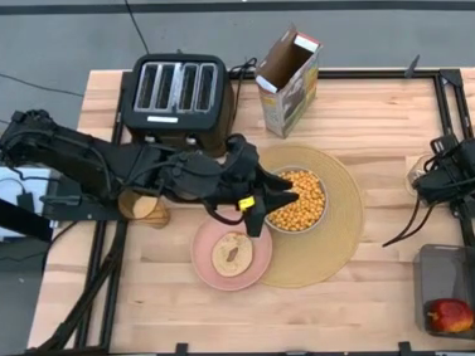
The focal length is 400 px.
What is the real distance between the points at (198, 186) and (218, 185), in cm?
8.2
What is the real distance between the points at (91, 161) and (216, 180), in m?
0.20
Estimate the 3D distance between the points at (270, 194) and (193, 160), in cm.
14.4
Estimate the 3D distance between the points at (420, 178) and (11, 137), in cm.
72.6
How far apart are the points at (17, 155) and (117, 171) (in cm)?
19.6
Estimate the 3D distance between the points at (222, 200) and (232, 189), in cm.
2.5
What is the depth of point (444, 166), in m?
0.75
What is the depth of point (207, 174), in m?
0.56
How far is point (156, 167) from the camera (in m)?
0.62
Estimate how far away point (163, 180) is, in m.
0.59
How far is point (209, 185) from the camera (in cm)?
62.7
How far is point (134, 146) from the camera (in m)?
0.62
